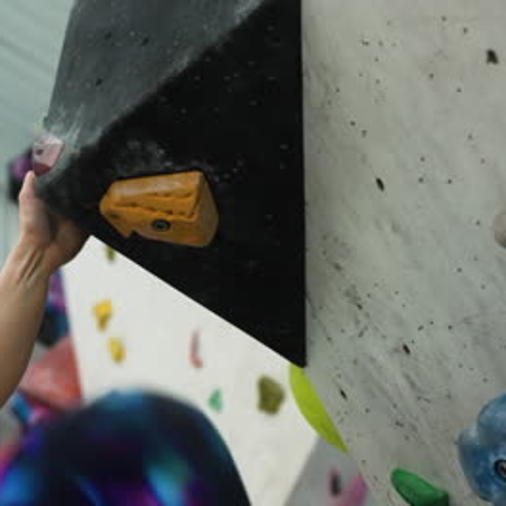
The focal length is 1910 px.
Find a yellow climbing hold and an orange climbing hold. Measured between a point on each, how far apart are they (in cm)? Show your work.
Yellow climbing hold: at (313, 409), depth ≈ 269.6 cm
Orange climbing hold: at (163, 207), depth ≈ 236.0 cm
Difference in the image plane ≈ 34.8 cm
Depth difference = 269.6 - 236.0 = 33.6 cm
Straight-line distance = √(difference in the image plane² + depth difference²) = √(34.8² + 33.6²) = 48.4 cm
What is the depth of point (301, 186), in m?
2.335
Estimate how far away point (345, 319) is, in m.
2.384
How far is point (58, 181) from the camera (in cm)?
248.2
